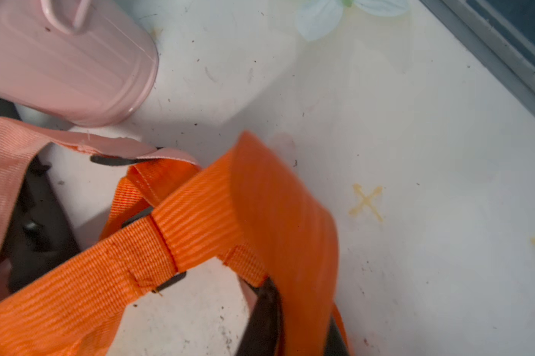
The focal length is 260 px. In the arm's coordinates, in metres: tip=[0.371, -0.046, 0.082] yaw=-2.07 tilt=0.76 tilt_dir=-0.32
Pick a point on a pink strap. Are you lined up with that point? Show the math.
Pink strap: pixel (8, 143)
Where the gripper would land if it went straight down: (285, 286)
Gap right in the image ≈ -0.181 m
Gap up in the image ≈ 0.063 m
Image right, in the arm's axes = (cos(yaw), sin(yaw)) = (cos(-2.07), sin(-2.07)) = (-0.479, -0.878)
Image up, in the arm's axes = (-sin(yaw), cos(yaw)) = (0.878, -0.479)
Move = gap right × image right + gap up × image up = -0.181 × (-0.479, -0.878) + 0.063 × (0.878, -0.479) = (0.142, 0.129) m
Target = tip + move = (0.371, -0.046) + (0.142, 0.129) = (0.513, 0.083) m
Distance to move = √(0.142² + 0.129²) = 0.192 m
Lined up (within 0.02 m)? 0.192 ≥ 0.02, so no
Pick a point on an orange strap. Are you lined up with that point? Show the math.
Orange strap: pixel (41, 320)
Where the gripper would land if it went straight down: (285, 286)
Gap right in the image ≈ -0.130 m
Gap up in the image ≈ -0.027 m
Image right, in the arm's axes = (cos(yaw), sin(yaw)) = (cos(-2.07), sin(-2.07)) = (-0.479, -0.878)
Image up, in the arm's axes = (-sin(yaw), cos(yaw)) = (0.878, -0.479)
Move = gap right × image right + gap up × image up = -0.130 × (-0.479, -0.878) + (-0.027) × (0.878, -0.479) = (0.039, 0.127) m
Target = tip + move = (0.371, -0.046) + (0.039, 0.127) = (0.410, 0.081) m
Distance to move = √(0.039² + 0.127²) = 0.133 m
Lined up (within 0.02 m)? 0.133 ≥ 0.02, so no
